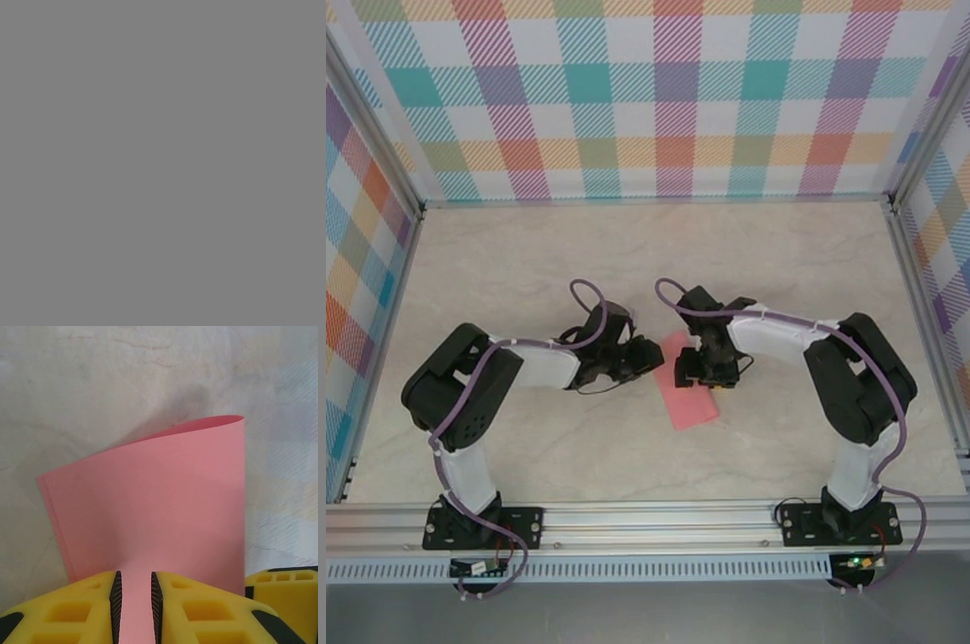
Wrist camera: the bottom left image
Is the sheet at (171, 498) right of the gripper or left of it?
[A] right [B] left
A
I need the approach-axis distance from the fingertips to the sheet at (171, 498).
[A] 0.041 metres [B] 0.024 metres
B
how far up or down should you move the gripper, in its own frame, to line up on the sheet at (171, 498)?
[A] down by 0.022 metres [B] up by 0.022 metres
B
